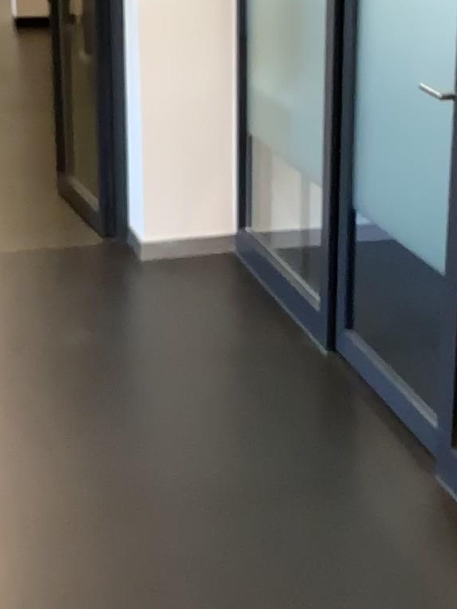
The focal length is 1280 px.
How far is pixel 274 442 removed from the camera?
3.59 metres

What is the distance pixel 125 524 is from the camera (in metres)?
3.16

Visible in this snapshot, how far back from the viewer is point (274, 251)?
16.3 ft

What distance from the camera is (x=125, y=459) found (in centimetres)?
349

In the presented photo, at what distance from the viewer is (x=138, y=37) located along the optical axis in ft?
15.9

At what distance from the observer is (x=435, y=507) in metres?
3.21
